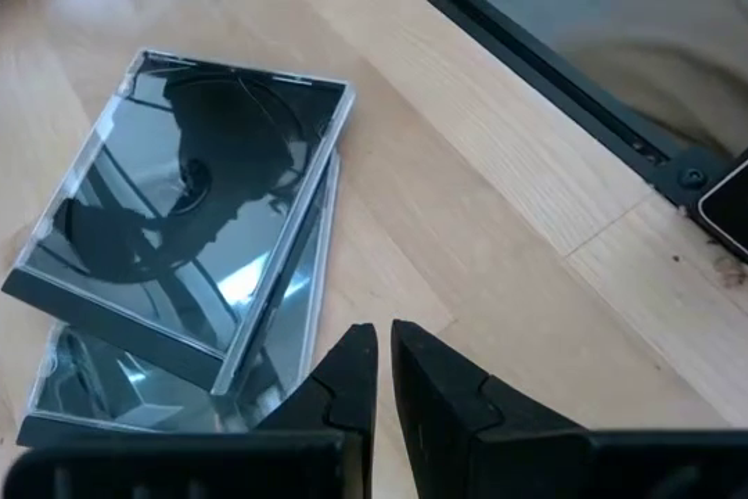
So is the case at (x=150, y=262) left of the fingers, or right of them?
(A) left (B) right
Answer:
(A) left
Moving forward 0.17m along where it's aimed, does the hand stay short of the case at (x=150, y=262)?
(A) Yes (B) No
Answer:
(B) No
